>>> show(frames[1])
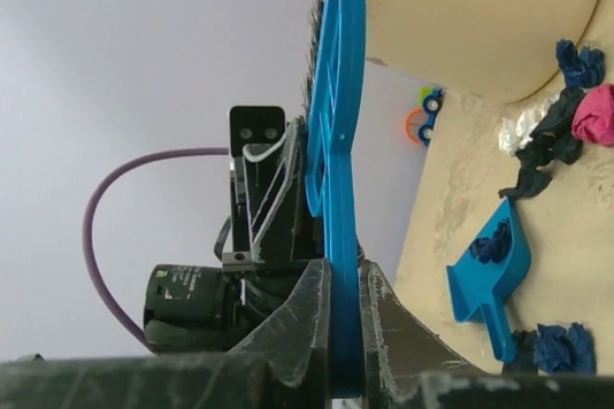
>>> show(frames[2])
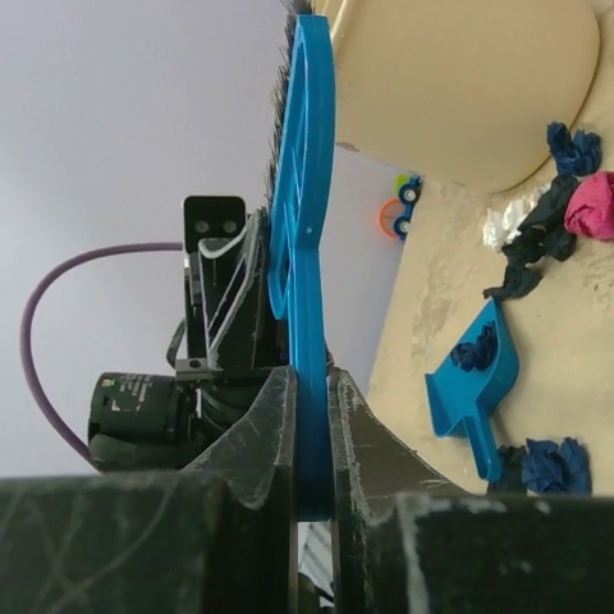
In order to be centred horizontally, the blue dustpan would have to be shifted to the left.
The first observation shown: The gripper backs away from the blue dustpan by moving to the left.
